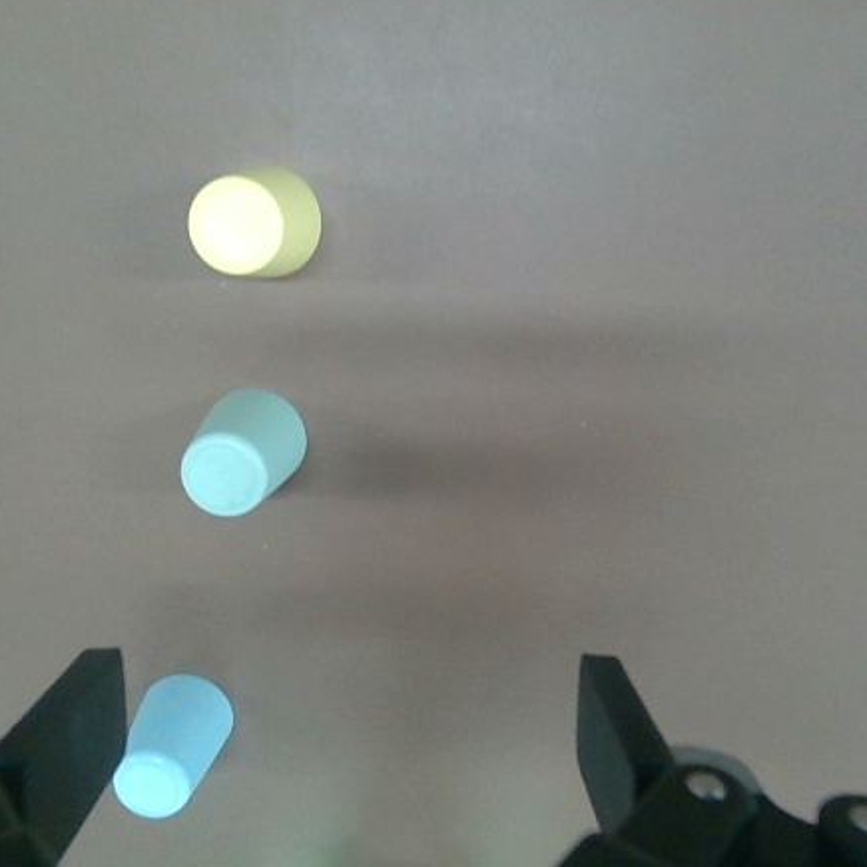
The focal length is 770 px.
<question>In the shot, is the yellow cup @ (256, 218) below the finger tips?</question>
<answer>no</answer>
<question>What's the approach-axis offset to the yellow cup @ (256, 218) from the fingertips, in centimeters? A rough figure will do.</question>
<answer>around 30 cm</answer>
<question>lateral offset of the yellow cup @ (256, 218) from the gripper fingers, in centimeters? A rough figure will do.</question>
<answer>left by 8 cm</answer>
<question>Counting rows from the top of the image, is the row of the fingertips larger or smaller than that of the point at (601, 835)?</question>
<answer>smaller</answer>
